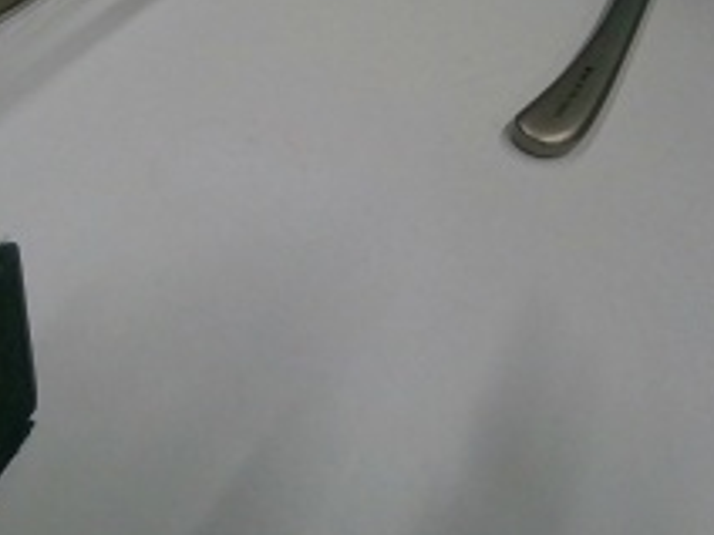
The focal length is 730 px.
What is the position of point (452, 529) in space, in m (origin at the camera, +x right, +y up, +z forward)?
(0.017, -0.048, 0.137)

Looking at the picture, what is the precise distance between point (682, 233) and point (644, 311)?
0.098 feet

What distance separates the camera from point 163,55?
8.38 inches

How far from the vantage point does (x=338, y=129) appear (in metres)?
0.20

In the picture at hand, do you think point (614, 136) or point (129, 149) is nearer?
point (129, 149)

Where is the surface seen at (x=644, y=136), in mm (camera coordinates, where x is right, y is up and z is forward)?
(83, 38, 213)

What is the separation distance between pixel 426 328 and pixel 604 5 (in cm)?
15.8

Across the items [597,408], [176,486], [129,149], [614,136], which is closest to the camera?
[176,486]

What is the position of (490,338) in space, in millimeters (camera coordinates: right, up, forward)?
(29, -15, 164)

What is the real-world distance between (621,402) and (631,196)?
0.06 metres

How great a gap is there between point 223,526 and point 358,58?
0.14 m

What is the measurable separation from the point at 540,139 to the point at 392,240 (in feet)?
0.18

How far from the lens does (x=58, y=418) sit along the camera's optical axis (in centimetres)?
14.1

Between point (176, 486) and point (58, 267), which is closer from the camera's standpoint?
point (176, 486)

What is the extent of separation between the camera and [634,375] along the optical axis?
0.535 feet

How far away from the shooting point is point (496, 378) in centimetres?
15.8

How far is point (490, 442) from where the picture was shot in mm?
149

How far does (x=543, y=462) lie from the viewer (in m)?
0.15

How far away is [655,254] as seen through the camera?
0.608 ft

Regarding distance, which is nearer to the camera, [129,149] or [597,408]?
[597,408]

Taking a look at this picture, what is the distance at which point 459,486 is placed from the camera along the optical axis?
143 millimetres

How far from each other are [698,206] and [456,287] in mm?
76

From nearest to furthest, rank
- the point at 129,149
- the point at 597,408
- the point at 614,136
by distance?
the point at 597,408 → the point at 129,149 → the point at 614,136
